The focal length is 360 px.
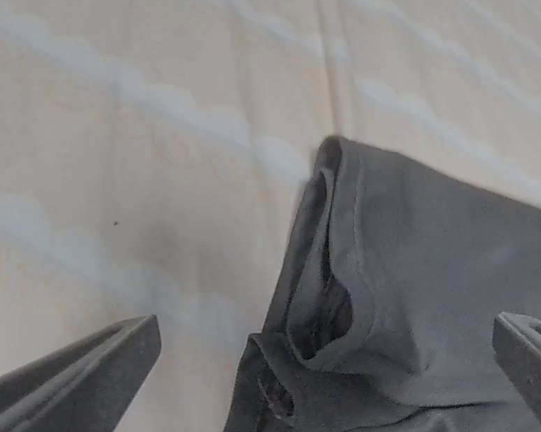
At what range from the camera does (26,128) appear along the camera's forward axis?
138 mm

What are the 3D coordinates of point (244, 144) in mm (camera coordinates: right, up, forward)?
(-12, 32, 163)

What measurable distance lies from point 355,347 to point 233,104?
0.12 metres

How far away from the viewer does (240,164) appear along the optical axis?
0.16 metres

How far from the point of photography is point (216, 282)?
14.3 cm

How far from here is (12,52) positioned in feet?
0.47

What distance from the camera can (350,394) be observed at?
13.6cm

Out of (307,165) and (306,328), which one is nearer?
(306,328)

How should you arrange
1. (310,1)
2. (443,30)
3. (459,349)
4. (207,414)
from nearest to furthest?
1. (207,414)
2. (459,349)
3. (310,1)
4. (443,30)

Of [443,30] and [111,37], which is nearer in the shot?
[111,37]

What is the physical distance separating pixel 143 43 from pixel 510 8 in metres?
0.33

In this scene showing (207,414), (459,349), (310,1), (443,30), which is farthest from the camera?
(443,30)

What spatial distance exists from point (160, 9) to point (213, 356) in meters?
0.17

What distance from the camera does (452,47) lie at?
22.0 centimetres

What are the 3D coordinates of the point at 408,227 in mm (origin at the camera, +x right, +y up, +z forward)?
(65, -7, 167)

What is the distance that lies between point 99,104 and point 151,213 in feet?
0.18

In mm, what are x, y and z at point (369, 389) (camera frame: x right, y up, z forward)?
(38, -72, 140)

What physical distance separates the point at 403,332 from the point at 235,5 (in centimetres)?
18.9

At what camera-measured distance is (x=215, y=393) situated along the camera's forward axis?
132 mm

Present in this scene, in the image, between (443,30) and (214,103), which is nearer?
(214,103)

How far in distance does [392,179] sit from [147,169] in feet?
0.36

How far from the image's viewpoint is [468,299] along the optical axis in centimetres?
16.8

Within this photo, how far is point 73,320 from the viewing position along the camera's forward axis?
126mm
